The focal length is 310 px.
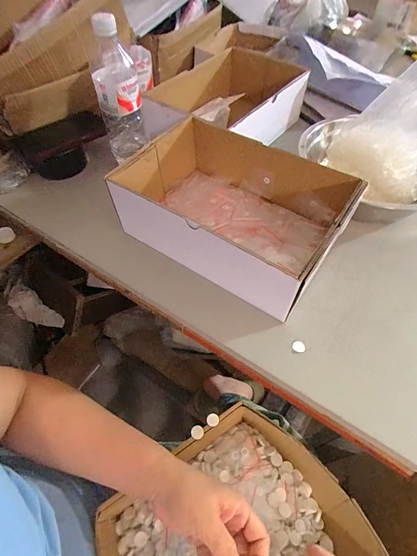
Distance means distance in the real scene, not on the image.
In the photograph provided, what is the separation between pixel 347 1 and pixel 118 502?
163.6 cm

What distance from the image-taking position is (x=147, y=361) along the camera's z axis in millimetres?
1071

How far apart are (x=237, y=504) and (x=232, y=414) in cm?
10.3

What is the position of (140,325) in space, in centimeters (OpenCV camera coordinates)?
(-22.5, 15.7, 103.4)

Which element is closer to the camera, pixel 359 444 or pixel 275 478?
pixel 359 444

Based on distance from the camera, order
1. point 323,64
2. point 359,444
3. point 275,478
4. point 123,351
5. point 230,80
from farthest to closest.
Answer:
point 123,351, point 230,80, point 323,64, point 275,478, point 359,444

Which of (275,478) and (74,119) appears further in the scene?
(74,119)

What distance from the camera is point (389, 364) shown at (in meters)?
0.373

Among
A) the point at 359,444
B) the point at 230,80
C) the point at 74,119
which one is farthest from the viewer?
the point at 230,80

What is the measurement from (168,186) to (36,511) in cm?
44.4

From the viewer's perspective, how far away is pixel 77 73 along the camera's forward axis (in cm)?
55.1

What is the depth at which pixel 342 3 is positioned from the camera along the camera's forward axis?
1.084 metres

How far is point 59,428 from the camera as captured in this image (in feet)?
1.112

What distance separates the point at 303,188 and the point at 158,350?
0.774 metres

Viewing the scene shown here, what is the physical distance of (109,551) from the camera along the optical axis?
332 millimetres

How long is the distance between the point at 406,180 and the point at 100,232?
56.4 cm

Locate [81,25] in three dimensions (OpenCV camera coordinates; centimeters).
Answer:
(-20.9, -41.4, 51.0)

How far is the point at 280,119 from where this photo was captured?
63.4 cm

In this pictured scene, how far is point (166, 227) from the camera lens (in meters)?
0.407

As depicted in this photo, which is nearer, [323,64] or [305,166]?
[305,166]

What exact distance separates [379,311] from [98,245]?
552mm

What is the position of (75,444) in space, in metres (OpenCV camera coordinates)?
(-0.144, 0.180, 0.337)

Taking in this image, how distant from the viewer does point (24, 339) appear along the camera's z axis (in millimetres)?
865
